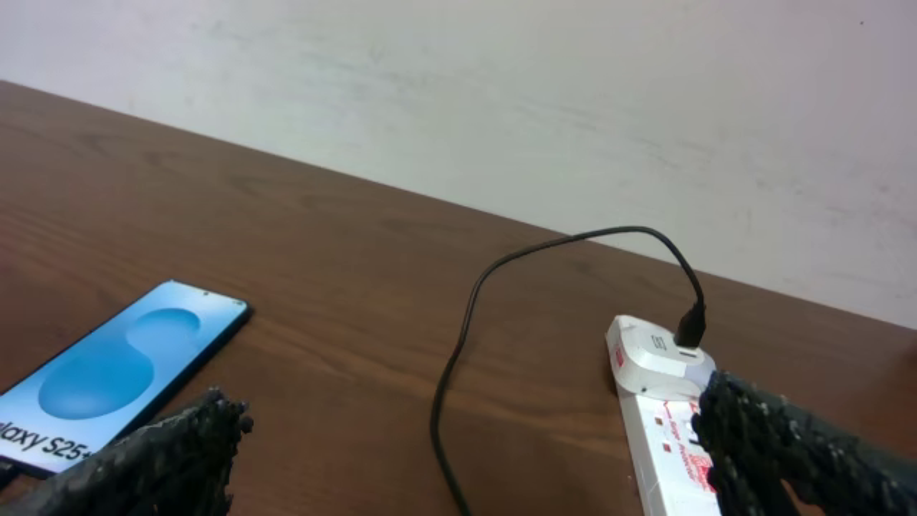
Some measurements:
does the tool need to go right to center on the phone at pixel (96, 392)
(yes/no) no
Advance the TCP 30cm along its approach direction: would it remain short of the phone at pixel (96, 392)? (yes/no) no
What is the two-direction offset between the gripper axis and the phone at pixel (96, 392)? left: 20.9cm / down: 11.2cm
